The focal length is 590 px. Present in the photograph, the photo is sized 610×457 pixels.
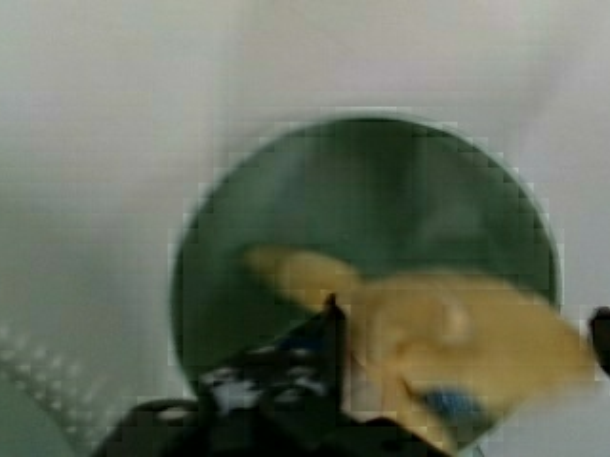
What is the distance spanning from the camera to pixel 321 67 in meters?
0.24

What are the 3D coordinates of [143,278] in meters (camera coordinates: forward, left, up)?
(0.241, 0.064, -0.020)

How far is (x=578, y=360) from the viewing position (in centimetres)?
15.4

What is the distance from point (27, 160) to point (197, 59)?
79mm

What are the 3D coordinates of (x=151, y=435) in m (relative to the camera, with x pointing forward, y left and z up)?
(0.096, 0.024, -0.033)

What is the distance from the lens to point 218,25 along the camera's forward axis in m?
0.24

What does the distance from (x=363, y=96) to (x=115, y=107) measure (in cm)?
10.0

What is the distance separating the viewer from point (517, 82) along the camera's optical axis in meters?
0.23

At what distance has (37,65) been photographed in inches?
9.70

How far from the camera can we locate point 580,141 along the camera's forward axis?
227mm

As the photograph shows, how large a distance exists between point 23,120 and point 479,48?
187 mm

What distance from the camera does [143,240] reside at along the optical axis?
242 millimetres

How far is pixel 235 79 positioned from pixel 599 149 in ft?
0.49

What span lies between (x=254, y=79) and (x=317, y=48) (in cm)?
2.9

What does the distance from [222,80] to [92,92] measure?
5.2cm

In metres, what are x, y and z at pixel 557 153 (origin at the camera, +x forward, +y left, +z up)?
(0.227, -0.100, 0.030)

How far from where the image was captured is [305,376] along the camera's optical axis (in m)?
0.12

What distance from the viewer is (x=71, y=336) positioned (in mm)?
240
